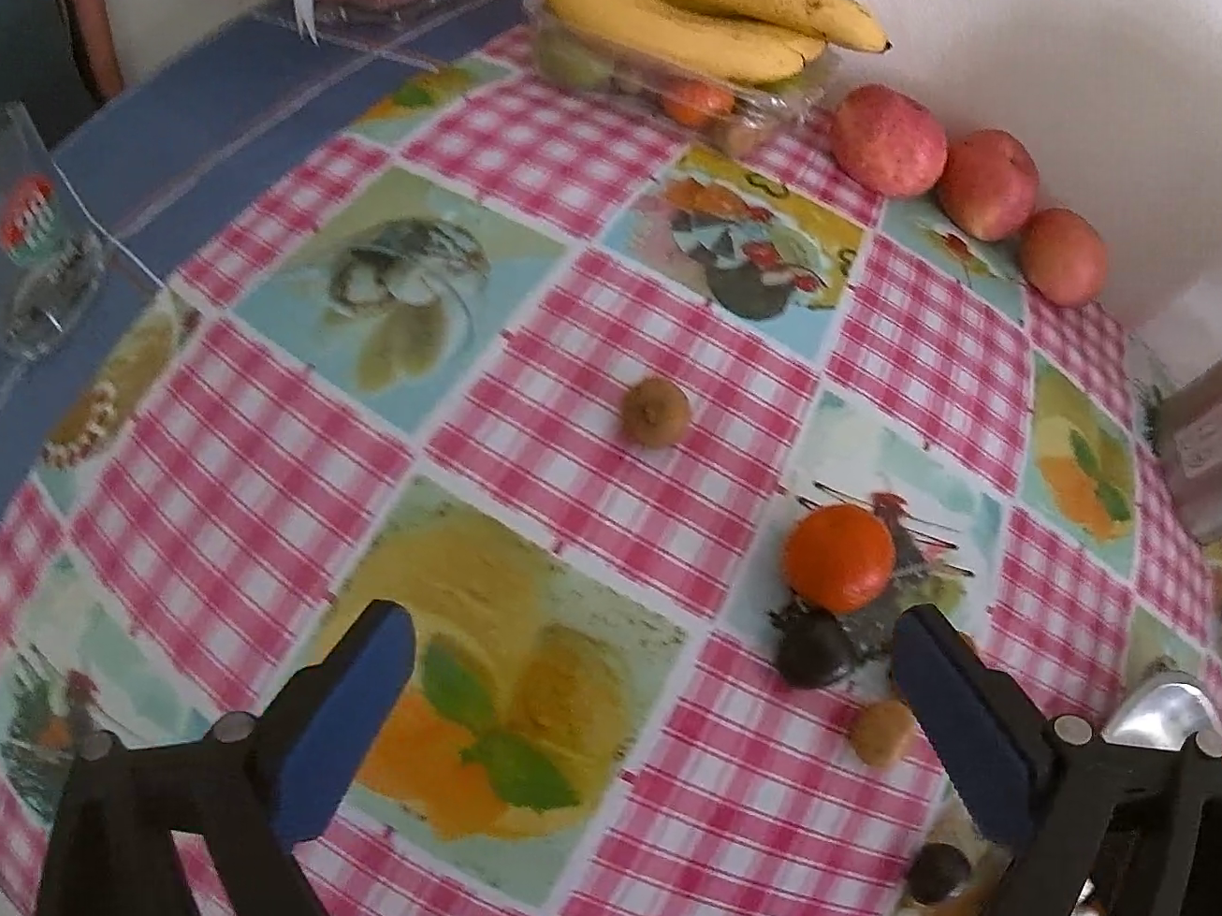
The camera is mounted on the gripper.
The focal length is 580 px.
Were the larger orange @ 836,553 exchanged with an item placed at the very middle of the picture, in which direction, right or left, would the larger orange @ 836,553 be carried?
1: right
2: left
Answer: 2
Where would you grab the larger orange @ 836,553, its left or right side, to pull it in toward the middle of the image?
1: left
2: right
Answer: 1
